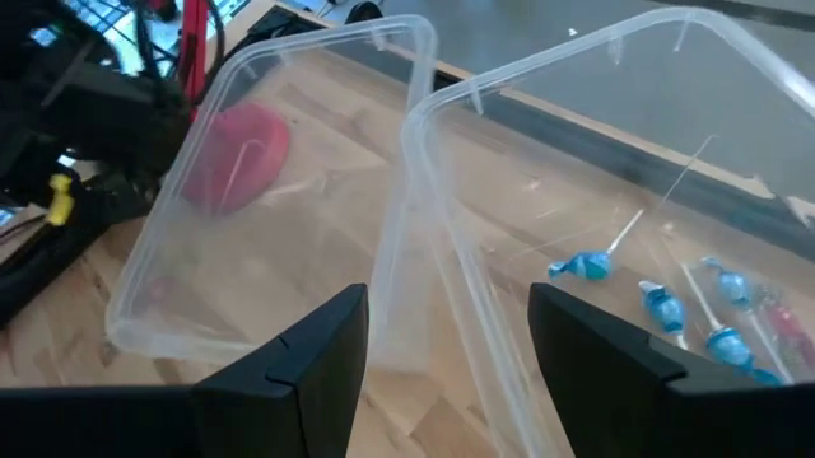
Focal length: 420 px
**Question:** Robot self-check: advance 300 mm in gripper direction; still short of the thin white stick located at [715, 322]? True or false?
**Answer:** false

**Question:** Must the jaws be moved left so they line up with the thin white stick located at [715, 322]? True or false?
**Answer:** false

